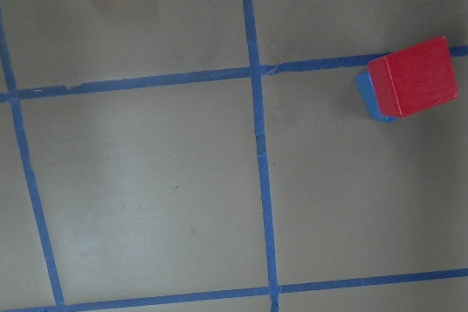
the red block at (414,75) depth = 32.1 cm
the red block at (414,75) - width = 6.3 cm
